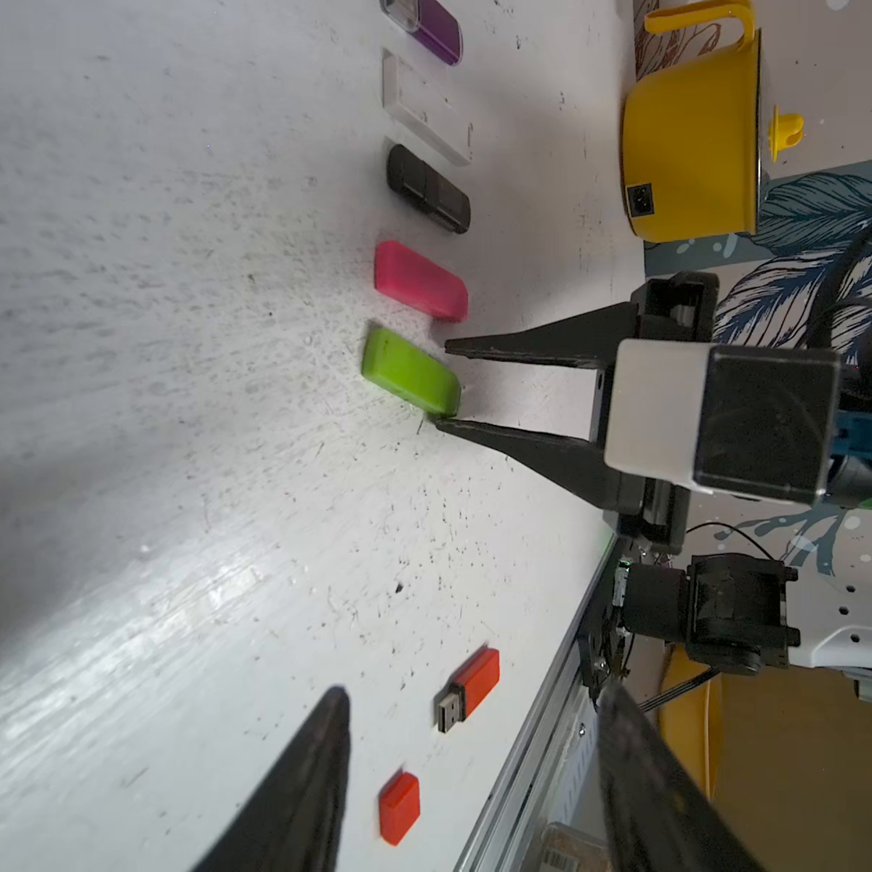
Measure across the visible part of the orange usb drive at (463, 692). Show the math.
Actual size ≈ 5.0 cm
Opposite edges: (435, 727), (497, 651)
Apparent size = √((497 - 435)² + (727 - 651)²) = 98 px
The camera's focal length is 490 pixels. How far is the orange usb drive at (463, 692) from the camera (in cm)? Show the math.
Distance = focal length · actual size / apparent size = 490 · 5.0 / 98 = 25.0 cm
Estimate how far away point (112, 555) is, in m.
0.11
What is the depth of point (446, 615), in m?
0.23
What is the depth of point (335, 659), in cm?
17.2
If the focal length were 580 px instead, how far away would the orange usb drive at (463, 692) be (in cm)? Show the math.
Distance = focal length · actual size / apparent size = 580 · 5.0 / 98 = 29.6 cm
